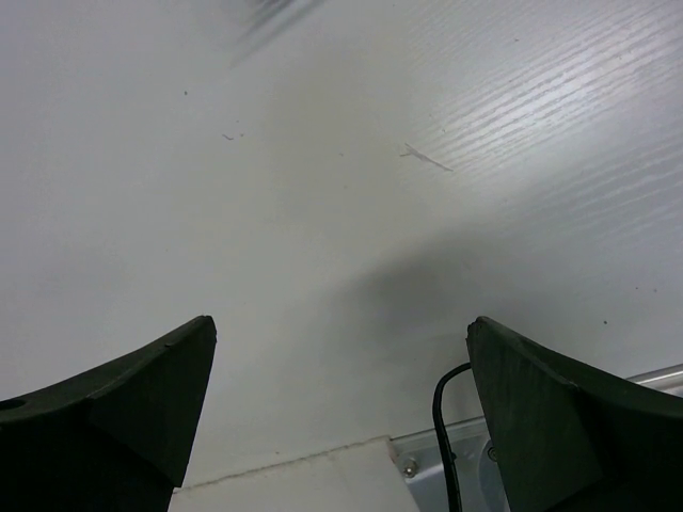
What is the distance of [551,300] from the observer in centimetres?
23.3

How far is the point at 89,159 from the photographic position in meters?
0.35

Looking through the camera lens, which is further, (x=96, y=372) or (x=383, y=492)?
(x=383, y=492)

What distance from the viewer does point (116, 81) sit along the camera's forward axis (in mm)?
319

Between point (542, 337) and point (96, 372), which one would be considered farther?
point (542, 337)

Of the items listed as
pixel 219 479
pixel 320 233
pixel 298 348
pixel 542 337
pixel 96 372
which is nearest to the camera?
pixel 96 372

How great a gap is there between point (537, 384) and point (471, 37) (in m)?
0.19

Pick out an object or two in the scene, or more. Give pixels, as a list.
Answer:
- black cable (442, 447)

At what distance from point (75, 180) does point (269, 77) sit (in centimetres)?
21.2

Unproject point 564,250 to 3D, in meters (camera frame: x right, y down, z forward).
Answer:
(0.116, -0.006, 0.226)

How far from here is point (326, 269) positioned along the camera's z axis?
284 millimetres

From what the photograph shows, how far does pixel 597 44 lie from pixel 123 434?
0.808ft

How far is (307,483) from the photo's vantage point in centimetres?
32.5

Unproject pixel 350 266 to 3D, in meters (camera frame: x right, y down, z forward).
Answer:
(0.001, 0.003, 0.277)

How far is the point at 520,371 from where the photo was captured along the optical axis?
104 mm

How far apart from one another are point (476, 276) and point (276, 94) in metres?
0.17

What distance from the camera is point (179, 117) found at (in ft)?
1.00

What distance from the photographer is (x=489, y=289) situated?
9.66 inches
